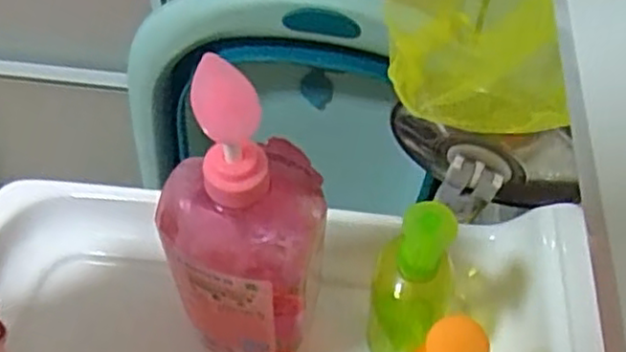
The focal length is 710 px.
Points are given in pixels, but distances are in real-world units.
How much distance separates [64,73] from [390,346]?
2.245ft

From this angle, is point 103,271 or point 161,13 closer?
point 103,271

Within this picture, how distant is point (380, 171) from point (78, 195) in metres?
0.526

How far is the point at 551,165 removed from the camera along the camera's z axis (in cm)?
53.4

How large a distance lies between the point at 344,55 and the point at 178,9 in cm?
20.7

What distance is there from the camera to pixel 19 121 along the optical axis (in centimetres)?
106.7

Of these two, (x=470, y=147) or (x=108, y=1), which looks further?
(x=108, y=1)

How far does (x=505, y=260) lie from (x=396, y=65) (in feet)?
0.590

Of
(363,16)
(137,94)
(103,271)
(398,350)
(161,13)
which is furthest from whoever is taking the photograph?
(137,94)

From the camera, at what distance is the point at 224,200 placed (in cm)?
38.5

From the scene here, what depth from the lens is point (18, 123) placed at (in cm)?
107.1

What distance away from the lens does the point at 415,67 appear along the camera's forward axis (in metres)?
0.507

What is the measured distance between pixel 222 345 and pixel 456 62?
26.4 centimetres

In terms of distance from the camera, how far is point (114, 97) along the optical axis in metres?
1.016

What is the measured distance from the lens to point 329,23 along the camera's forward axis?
792 mm

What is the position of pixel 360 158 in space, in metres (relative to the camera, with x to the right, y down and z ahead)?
(0.069, -0.026, 1.029)

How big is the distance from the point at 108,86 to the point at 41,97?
11.2 cm

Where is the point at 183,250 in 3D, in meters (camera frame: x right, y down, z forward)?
(-0.077, 0.044, 0.424)

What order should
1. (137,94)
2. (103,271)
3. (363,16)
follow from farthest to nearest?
(137,94), (363,16), (103,271)

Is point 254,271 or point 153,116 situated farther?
point 153,116

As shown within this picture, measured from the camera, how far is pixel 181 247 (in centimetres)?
42.4

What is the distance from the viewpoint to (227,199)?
0.384 m

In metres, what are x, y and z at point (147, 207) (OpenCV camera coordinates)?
(-0.138, 0.026, 0.596)
